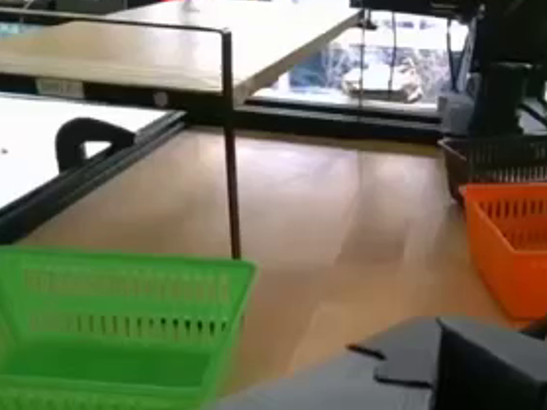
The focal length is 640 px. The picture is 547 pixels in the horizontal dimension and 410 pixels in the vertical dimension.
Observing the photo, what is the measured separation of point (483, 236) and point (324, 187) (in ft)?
0.660

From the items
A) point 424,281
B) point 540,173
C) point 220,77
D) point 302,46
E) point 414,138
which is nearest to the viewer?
point 220,77

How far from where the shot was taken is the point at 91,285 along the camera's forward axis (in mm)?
385

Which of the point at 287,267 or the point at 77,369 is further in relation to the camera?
the point at 287,267

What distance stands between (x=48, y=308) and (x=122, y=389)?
0.141 metres

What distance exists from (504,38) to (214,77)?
41.0 cm

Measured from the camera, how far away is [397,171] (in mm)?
638

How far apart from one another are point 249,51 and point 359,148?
253 millimetres

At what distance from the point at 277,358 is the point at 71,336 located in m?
0.128

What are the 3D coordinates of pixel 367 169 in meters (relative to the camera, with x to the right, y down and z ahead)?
(0.097, -0.036, 0.643)

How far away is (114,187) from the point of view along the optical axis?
62.4 centimetres

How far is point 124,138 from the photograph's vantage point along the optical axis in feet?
2.280

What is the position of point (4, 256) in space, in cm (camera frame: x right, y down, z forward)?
(-14.9, 3.0, 38.7)

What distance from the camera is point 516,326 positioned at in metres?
0.382

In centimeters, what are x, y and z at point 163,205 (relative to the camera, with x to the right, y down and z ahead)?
(-9.4, 0.1, 58.3)

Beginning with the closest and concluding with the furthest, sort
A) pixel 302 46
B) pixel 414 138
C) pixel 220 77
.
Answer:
1. pixel 220 77
2. pixel 302 46
3. pixel 414 138

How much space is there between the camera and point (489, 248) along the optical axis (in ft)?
1.356

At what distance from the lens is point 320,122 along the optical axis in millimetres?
758

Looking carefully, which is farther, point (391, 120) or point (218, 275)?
point (391, 120)

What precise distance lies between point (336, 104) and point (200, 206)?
30.1cm

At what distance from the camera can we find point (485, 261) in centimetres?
42.7

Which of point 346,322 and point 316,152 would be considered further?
point 316,152

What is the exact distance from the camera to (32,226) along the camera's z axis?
0.565 meters
